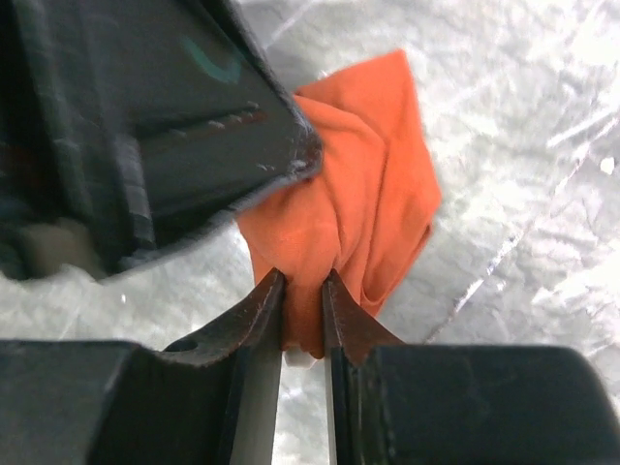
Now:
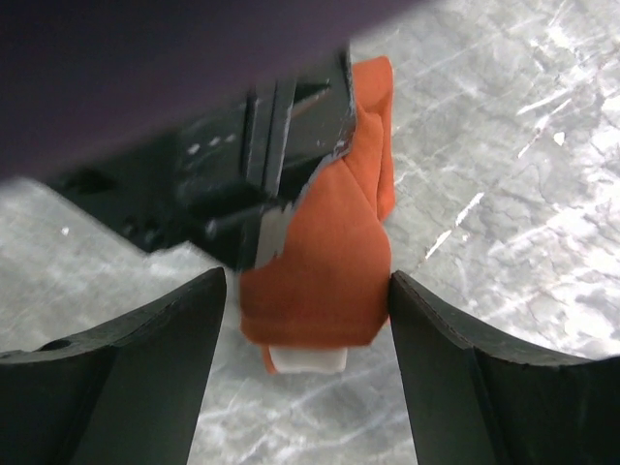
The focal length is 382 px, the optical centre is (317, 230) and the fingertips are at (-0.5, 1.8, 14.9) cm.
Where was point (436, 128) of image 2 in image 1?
[453, 173]
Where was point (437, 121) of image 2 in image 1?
[453, 166]
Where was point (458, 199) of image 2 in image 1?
[487, 245]
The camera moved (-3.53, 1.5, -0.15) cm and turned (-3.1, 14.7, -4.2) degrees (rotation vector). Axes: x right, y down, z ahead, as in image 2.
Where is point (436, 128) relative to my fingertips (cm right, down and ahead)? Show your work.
Same point in image 1: (453, 173)
Lens distortion: small
Without the rotation = (453, 173) rotated by (3.1, -14.7, 4.2) degrees = (355, 162)
Disparity in x = 355 − 436 = -81 px
Pixels from centre = 355 − 317 = 38 px
Depth = (focal length × move right − pixels from centre × move ahead) ÷ disparity = (382 × (-3.53) − 38 × (-0.15)) ÷ (-81) = (-1348.46 − (-5.7)) ÷ (-81) = -1342.76 ÷ (-81) = 16.6 cm
Right of the camera = (x − centre x) × depth ÷ focal length = (436 − 317) × 16.6 ÷ 382 = 5.2 cm
Down from the camera = (y − centre y) × depth ÷ focal length = (128 − 230) × 16.6 ÷ 382 = -4.4 cm
From the fingertips = (right, down, depth) − fingertips = (5.2, -4.4, 16.6) − (-0.5, 1.8, 14.9) = (5.7, -6.2, 1.7) cm
Is that point where the fingertips would close? no
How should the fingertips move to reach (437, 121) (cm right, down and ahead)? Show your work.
Same point in image 1: (453, 166)
Lens distortion: small
Without the rotation = (453, 166) rotated by (3.1, -14.7, 4.2) degrees = (355, 155)
Disparity in x = 355 − 437 = -82 px
Pixels from centre = 355 − 317 = 38 px
Depth = (focal length × move right − pixels from centre × move ahead) ÷ disparity = (382 × (-3.53) − 38 × (-0.15)) ÷ (-82) = (-1348.46 − (-5.7)) ÷ (-82) = -1342.76 ÷ (-82) = 16.4 cm
Right of the camera = (x − centre x) × depth ÷ focal length = (437 − 317) × 16.4 ÷ 382 = 5.2 cm
Down from the camera = (y − centre y) × depth ÷ focal length = (121 − 230) × 16.4 ÷ 382 = -4.7 cm
From the fingertips = (right, down, depth) − fingertips = (5.2, -4.7, 16.4) − (-0.5, 1.8, 14.9) = (5.7, -6.5, 1.5) cm
Is that point where the fingertips would close? no
